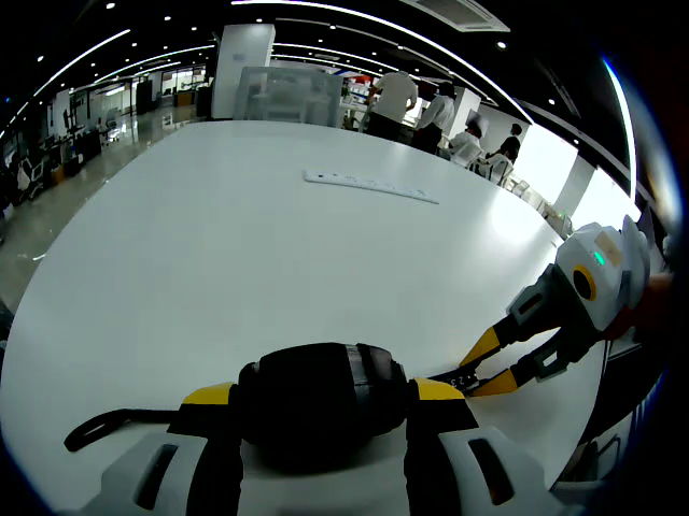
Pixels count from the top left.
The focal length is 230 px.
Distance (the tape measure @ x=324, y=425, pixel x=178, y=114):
6.036 m
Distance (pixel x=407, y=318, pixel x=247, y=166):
0.367 m
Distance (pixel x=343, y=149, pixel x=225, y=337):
0.523 m
